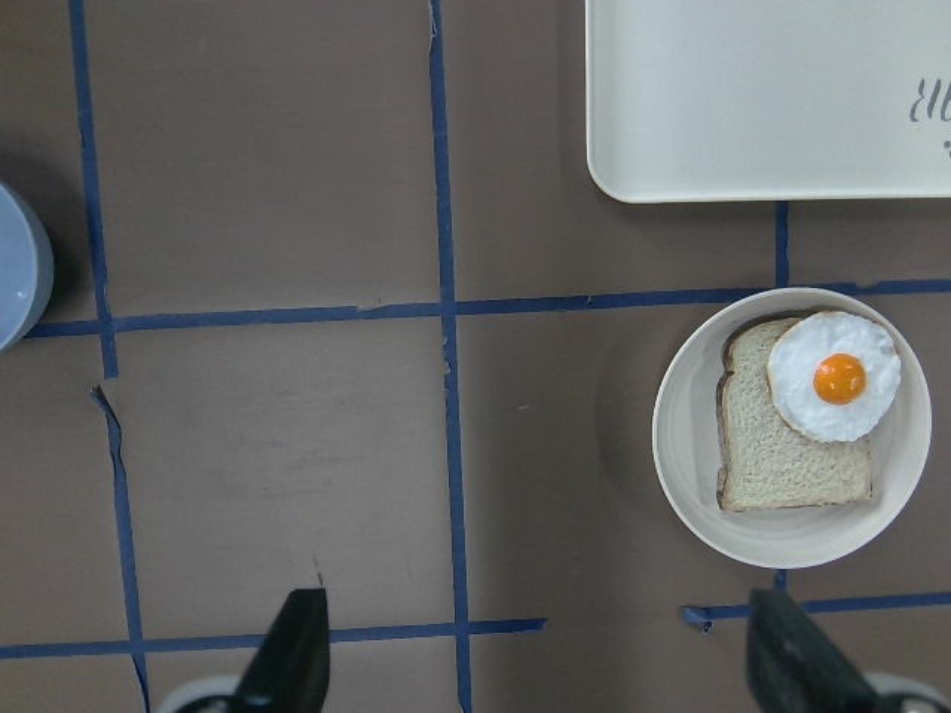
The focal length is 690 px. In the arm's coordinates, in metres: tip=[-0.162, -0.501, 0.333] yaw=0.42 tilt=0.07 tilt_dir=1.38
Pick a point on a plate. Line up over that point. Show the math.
Plate: at (791, 538)
Spot straight below the gripper: (482, 412)
Gap right in the picture ~ 0.223 m
Gap up in the picture ~ -0.096 m
Picture right, in the arm's axes = (cos(yaw), sin(yaw)) = (cos(0.42), sin(0.42)) = (0.913, 0.408)
Picture up, in the arm's axes = (-sin(yaw), cos(yaw)) = (-0.408, 0.913)
Move = gap right * picture right + gap up * picture up = 0.223 * (0.913, 0.408) + (-0.096) * (-0.408, 0.913) = (0.243, 0.003) m
Target = tip + move = (-0.162, -0.501) + (0.243, 0.003) = (0.081, -0.498) m
Length of the move = sqrt(0.243**2 + 0.003**2) = 0.243 m
Lined up before moving (within 0.02 m)? 0.243 >= 0.02, so no
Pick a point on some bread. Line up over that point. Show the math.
Bread: at (774, 468)
Spot straight below the gripper: (482, 412)
Gap right in the picture ~ 0.206 m
Gap up in the picture ~ -0.043 m
Picture right, in the arm's axes = (cos(yaw), sin(yaw)) = (cos(0.42), sin(0.42)) = (0.913, 0.408)
Picture up, in the arm's axes = (-sin(yaw), cos(yaw)) = (-0.408, 0.913)
Move = gap right * picture right + gap up * picture up = 0.206 * (0.913, 0.408) + (-0.043) * (-0.408, 0.913) = (0.206, 0.045) m
Target = tip + move = (-0.162, -0.501) + (0.206, 0.045) = (0.044, -0.456) m
Length of the move = sqrt(0.206**2 + 0.045**2) = 0.211 m
Lined up before moving (within 0.02 m)? 0.211 >= 0.02, so no
